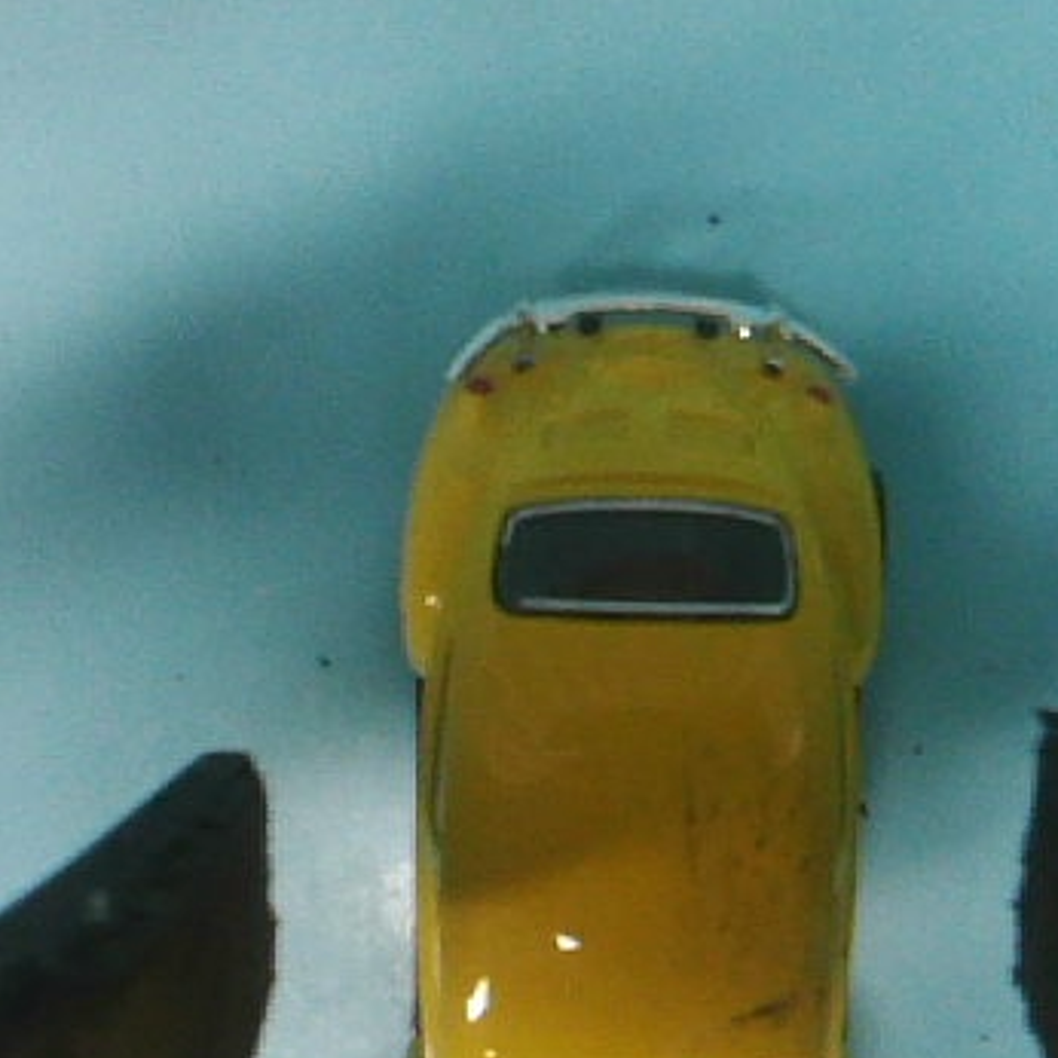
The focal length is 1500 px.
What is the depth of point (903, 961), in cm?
16.5
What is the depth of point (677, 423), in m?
0.132
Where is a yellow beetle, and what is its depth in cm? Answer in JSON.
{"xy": [643, 567], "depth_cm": 12.6}
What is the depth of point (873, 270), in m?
0.155
